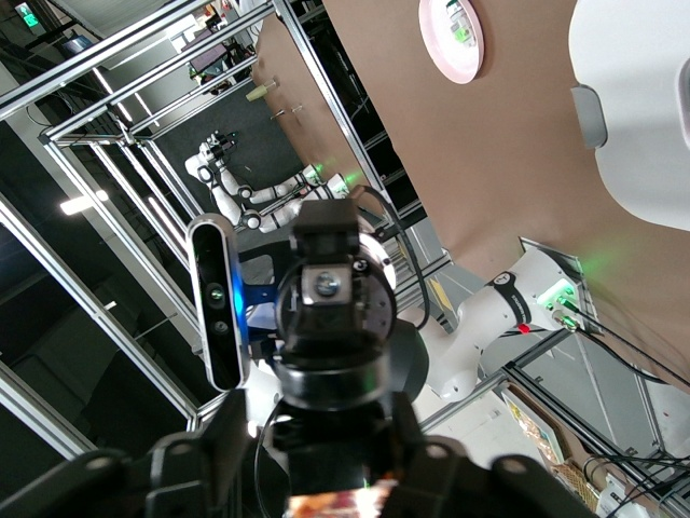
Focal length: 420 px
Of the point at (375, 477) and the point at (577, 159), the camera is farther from the point at (577, 159).
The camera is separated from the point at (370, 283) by 219 mm.
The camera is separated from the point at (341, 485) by 146 mm.
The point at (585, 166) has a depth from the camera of 687 mm.
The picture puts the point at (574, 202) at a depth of 768 mm.
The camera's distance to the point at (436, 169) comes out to 1273 mm.
